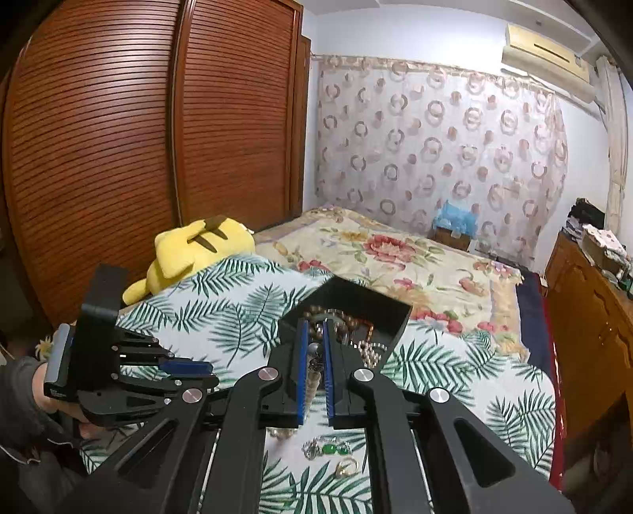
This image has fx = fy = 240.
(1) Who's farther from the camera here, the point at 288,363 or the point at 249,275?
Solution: The point at 249,275.
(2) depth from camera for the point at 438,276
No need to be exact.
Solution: 102cm.
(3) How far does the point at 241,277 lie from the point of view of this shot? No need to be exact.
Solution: 46cm.
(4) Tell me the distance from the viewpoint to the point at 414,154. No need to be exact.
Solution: 177cm.
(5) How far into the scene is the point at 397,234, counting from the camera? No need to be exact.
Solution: 136cm.
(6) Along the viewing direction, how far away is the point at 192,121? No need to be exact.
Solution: 74cm.
